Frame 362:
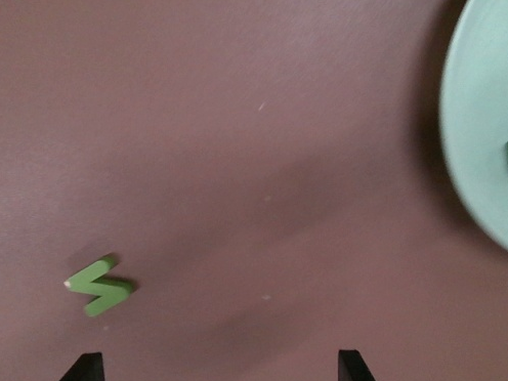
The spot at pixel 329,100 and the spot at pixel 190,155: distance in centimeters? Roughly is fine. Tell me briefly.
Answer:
Estimated: 8 centimeters.
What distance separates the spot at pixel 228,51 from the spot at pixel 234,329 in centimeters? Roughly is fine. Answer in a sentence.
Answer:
That's roughly 17 centimeters.
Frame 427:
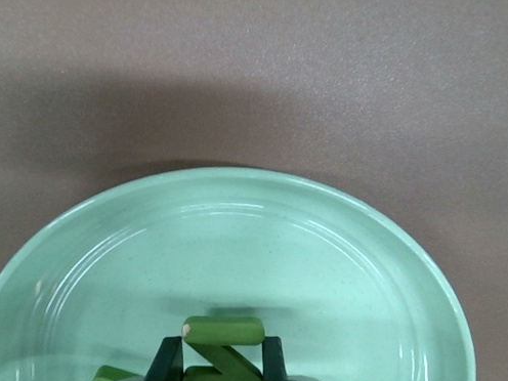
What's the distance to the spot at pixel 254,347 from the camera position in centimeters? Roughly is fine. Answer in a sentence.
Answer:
It's 16 centimeters away.
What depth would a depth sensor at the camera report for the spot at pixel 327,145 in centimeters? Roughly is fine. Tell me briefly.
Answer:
Looks like 15 centimeters.
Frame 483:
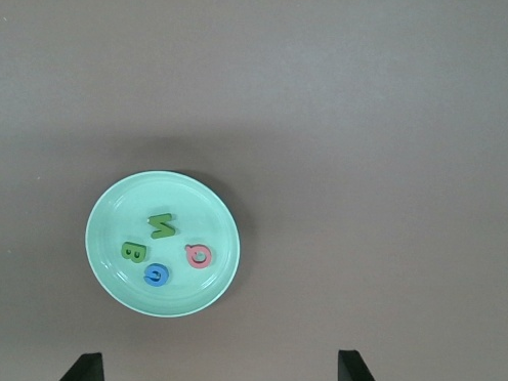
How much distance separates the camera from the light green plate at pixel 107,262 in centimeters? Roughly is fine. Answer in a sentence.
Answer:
Its depth is about 52 centimeters.
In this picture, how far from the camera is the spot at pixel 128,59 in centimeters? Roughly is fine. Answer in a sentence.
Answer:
I'd say 48 centimeters.
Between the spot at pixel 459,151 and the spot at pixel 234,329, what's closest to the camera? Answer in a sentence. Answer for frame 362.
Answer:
It's the spot at pixel 459,151.
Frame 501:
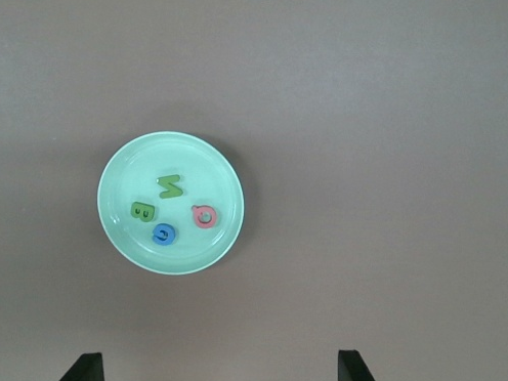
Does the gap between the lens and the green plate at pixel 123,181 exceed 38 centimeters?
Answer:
Yes
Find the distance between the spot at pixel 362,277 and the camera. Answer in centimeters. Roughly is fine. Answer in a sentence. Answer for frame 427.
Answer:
It's roughly 16 centimeters from the lens.
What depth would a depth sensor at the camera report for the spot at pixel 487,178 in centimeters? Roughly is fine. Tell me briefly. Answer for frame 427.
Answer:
Depth: 16 centimeters.
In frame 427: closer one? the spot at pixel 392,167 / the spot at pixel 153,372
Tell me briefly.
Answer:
Should be the spot at pixel 153,372.
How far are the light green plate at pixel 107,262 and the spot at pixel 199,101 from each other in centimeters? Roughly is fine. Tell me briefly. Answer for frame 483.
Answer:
About 24 centimeters.
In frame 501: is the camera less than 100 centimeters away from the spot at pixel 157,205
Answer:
Yes
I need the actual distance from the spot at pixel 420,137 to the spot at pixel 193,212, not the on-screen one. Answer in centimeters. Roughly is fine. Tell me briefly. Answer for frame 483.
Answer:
Close to 30 centimeters.
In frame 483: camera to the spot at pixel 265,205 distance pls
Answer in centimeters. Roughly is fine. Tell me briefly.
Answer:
51 centimeters from the camera.
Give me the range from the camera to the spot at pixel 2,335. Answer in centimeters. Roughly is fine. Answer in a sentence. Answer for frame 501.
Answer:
It's 61 centimeters away.
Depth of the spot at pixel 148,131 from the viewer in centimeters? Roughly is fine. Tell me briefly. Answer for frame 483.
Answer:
50 centimeters, roughly.
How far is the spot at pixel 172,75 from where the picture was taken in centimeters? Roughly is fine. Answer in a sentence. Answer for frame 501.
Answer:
The spot at pixel 172,75 sits about 52 centimeters away.
